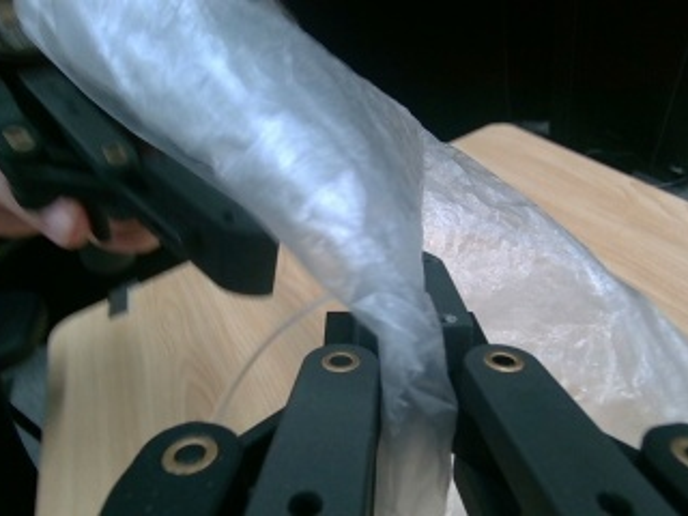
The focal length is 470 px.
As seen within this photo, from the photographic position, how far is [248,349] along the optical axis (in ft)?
1.36

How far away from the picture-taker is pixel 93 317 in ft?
1.64

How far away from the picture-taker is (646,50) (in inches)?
46.08

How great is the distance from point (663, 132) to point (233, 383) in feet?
4.58

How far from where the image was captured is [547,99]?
145.2 cm

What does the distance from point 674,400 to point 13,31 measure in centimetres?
35.2

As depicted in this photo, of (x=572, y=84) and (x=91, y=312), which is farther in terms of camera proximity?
(x=572, y=84)

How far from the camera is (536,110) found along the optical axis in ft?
4.90

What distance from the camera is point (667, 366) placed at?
0.930ft

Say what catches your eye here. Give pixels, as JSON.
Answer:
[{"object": "clear plastic bag", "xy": [310, 162]}]

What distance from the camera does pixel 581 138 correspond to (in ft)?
4.76

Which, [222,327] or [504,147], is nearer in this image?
[222,327]

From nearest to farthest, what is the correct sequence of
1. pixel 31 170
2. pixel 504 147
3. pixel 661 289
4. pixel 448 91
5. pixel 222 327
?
pixel 31 170 → pixel 661 289 → pixel 222 327 → pixel 504 147 → pixel 448 91

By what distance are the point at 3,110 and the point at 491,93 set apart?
1.49 meters

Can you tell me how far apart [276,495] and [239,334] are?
1.303ft

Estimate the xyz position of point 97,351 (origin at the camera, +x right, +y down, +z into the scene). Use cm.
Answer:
(-23.8, 9.1, 45.7)

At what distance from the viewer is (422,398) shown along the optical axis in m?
0.08

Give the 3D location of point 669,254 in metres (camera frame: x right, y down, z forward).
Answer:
(0.274, -0.003, 0.383)
